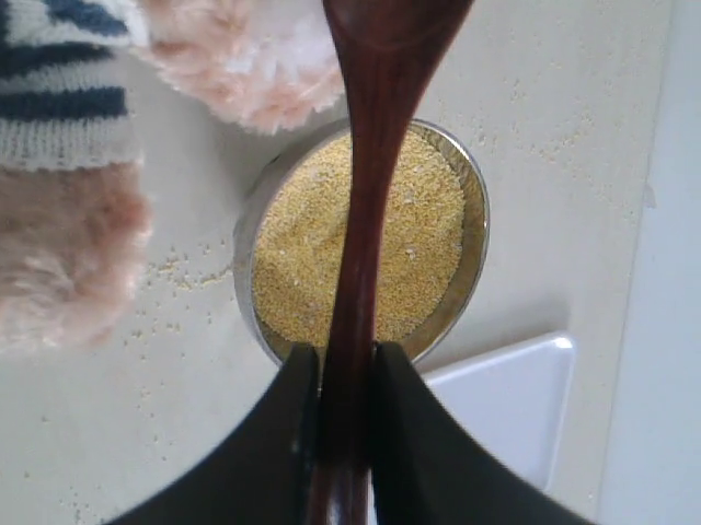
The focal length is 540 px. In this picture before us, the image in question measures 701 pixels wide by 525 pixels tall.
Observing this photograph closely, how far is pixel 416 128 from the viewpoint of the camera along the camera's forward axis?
0.863 ft

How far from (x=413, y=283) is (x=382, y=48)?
0.668 feet

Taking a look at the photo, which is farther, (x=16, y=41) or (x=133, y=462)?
(x=133, y=462)

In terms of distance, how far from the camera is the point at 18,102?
0.426ft

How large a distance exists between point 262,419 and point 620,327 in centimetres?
53.6

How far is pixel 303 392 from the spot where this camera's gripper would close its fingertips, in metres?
0.028

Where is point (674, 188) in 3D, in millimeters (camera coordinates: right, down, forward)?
(280, -44, 467)

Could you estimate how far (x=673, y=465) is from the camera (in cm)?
53.1

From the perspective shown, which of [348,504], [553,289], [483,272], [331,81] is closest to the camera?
[348,504]

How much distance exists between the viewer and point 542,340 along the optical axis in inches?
18.07

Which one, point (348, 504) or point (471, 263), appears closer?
point (348, 504)

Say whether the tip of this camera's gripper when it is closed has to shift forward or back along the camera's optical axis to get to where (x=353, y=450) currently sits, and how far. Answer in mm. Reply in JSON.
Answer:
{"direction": "back", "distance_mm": 18}

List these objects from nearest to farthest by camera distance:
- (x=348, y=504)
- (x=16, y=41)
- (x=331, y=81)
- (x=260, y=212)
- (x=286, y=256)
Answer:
(x=348, y=504) < (x=16, y=41) < (x=331, y=81) < (x=260, y=212) < (x=286, y=256)

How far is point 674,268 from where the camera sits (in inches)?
19.02

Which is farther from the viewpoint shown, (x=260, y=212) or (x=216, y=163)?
(x=216, y=163)

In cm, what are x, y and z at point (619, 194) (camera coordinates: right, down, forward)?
(23.4, -3.9, 46.9)

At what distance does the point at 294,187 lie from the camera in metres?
0.246

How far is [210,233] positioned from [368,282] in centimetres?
18.8

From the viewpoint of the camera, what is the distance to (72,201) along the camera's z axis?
13.1 cm

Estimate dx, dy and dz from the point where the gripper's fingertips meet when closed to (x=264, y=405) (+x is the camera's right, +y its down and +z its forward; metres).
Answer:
(-0.013, -0.005, -0.031)

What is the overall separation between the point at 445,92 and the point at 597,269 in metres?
0.251

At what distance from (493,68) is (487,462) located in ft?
1.047

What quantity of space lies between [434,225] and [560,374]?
28.1 cm

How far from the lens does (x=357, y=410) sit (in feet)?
0.339

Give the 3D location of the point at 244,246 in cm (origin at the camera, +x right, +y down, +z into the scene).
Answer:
(-4.3, 0.3, 22.4)

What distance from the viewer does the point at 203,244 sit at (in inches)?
10.94

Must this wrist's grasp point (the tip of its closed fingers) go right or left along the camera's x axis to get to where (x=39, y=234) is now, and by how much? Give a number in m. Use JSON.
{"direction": "left", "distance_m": 0.069}
